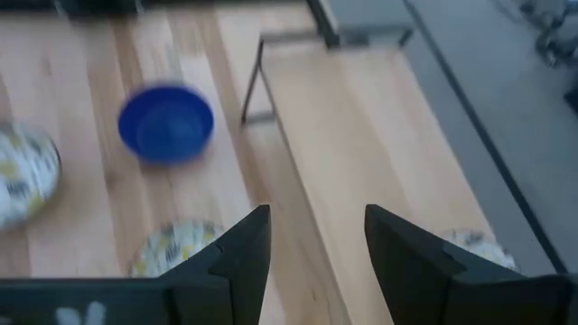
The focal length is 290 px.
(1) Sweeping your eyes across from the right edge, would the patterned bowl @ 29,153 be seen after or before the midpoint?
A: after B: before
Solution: A
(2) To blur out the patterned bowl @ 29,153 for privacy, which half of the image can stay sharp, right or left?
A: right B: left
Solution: A
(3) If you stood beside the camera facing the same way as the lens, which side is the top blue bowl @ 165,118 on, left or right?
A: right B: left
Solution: B
